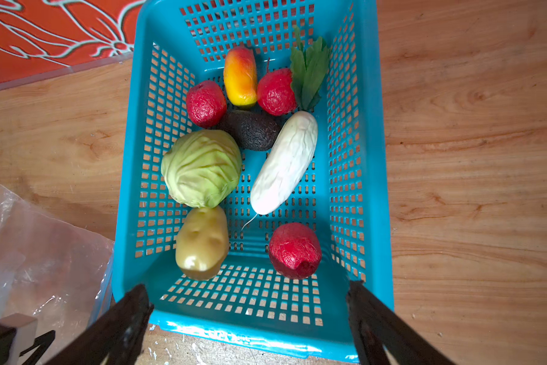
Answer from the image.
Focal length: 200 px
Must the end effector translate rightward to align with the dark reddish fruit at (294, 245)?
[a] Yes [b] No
a
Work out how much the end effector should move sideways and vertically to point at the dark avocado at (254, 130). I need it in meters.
0.011 meters to the right, then 0.019 meters up
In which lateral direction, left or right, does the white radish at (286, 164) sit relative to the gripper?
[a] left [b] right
b
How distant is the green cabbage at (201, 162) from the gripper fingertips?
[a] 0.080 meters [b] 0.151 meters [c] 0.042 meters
b
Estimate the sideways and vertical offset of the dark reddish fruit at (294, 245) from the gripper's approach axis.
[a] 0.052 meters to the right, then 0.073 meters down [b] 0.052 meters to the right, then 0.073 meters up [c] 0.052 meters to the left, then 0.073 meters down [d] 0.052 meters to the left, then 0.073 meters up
a
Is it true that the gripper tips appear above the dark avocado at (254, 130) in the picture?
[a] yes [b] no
b
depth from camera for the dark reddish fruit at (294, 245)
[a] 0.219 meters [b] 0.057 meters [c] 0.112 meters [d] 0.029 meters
a
